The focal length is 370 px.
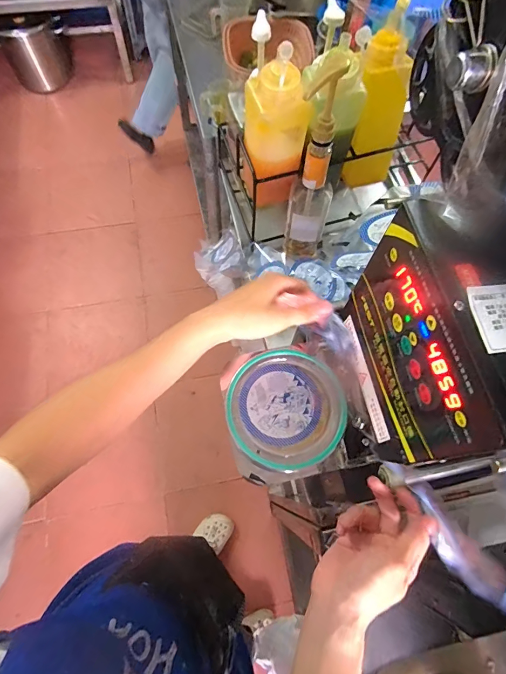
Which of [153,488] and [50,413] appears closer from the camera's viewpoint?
[50,413]

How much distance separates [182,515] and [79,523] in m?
0.346

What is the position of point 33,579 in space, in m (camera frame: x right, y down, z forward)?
(-0.697, 0.769, 1.180)

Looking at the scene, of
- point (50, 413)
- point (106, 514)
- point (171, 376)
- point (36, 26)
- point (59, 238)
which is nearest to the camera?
point (50, 413)

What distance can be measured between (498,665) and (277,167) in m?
0.684

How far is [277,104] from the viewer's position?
489mm

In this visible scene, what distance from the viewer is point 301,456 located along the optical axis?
1.443 feet

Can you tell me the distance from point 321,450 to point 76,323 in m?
1.379

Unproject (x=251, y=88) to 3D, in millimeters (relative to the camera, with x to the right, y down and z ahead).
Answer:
(-2, -347, 519)

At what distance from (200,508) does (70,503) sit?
1.464 ft

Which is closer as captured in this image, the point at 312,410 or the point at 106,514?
the point at 312,410

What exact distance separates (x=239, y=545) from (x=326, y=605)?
103.5 centimetres

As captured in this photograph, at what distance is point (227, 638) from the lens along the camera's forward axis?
0.423m

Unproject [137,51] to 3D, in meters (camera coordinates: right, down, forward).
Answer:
(-0.628, -1.550, 2.020)

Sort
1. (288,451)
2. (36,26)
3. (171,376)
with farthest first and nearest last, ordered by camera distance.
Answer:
(36,26) > (288,451) > (171,376)

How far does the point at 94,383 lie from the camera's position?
356mm

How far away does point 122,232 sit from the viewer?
1.685 meters

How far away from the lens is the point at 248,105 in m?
0.528

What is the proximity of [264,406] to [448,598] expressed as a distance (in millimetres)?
321

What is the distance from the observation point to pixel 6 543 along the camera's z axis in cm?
29.1

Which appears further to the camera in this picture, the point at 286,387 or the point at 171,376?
the point at 286,387

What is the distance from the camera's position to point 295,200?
64.4cm

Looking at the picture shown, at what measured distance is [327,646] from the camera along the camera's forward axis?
0.321 metres
